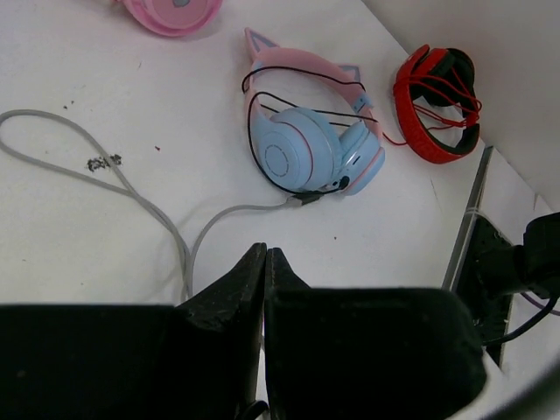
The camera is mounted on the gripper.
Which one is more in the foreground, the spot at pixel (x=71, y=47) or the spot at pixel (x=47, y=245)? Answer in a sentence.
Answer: The spot at pixel (x=47, y=245) sits closer.
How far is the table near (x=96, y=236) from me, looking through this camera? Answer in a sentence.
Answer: It's about 10.7 inches away.
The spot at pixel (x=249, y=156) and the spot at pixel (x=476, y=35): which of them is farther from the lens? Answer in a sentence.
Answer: The spot at pixel (x=476, y=35), it's more distant.
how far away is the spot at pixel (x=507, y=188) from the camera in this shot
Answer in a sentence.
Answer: It's roughly 24.7 inches from the lens.
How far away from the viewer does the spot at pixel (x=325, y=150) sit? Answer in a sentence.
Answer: It's 12.9 inches away.
